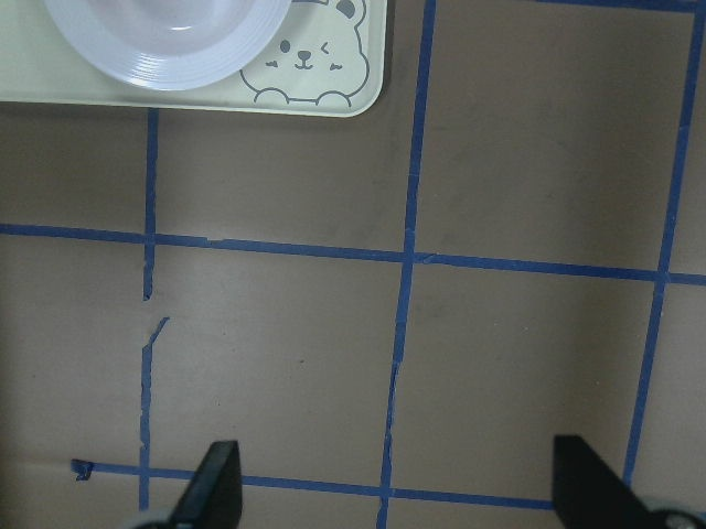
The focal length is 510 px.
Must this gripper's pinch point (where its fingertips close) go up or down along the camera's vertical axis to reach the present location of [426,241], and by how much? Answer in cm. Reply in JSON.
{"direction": "up", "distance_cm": 7.8}

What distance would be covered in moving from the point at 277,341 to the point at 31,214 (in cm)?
25.9

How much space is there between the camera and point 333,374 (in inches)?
19.60

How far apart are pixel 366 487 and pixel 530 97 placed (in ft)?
1.34

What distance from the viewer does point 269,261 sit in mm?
482

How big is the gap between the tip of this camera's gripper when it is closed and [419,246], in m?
0.33

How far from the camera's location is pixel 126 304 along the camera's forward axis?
487 mm

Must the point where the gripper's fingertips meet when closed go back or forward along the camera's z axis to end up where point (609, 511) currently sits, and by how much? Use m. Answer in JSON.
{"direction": "back", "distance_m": 0.046}

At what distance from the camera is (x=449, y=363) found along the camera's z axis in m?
0.49

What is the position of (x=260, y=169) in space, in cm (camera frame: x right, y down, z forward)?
(-9.1, -8.5, 47.0)

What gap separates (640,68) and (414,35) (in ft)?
0.67

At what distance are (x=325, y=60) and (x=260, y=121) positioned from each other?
8.0cm

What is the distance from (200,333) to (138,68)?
0.819 feet

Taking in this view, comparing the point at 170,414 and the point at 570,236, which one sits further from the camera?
the point at 170,414

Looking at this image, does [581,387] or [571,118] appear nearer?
[571,118]

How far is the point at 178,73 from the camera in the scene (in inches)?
18.05

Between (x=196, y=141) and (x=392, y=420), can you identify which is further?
(x=392, y=420)

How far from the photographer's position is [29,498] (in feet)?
1.72

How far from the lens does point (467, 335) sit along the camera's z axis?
19.27 inches

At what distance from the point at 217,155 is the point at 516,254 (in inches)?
11.49

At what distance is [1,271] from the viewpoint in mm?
485

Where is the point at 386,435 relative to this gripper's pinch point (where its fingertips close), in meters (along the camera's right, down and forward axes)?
(0.016, 0.114, 0.346)

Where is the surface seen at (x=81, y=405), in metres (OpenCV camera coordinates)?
(-0.277, 0.143, 0.505)

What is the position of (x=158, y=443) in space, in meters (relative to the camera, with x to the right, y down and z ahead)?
(-0.202, 0.183, 0.510)

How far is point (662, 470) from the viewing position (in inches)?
19.80
